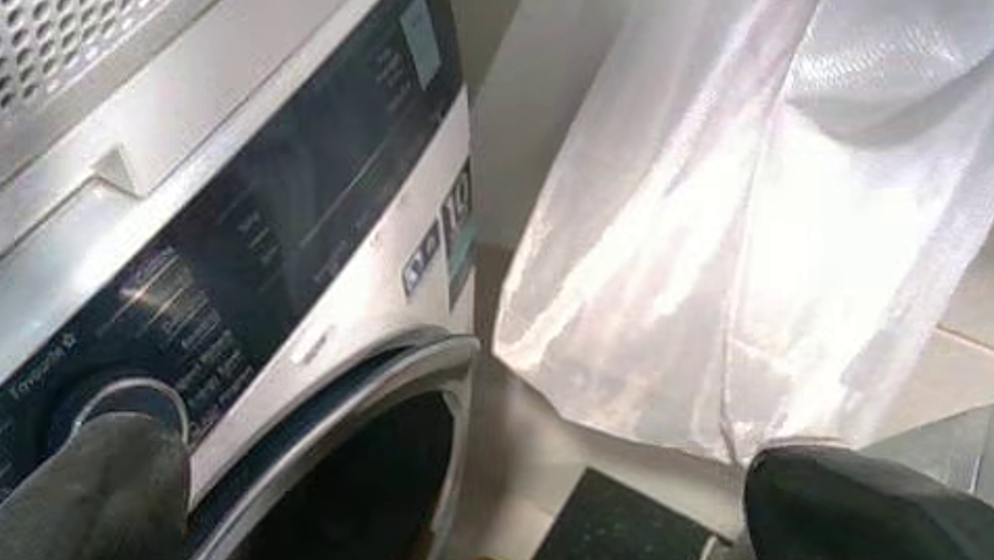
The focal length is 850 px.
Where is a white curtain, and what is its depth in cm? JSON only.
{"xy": [759, 161], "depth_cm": 42.7}
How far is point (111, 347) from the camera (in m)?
0.288
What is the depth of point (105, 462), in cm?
8.1
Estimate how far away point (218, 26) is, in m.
0.280
